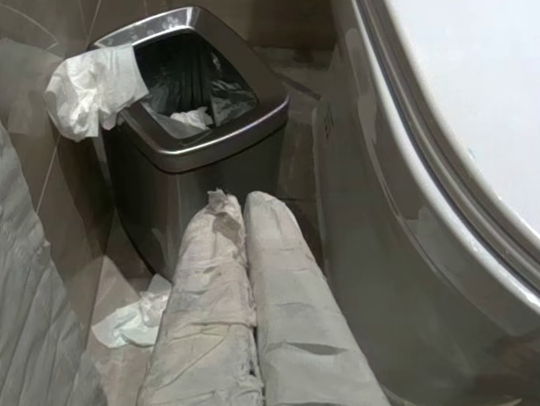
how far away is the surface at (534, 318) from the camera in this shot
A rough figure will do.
~40 cm
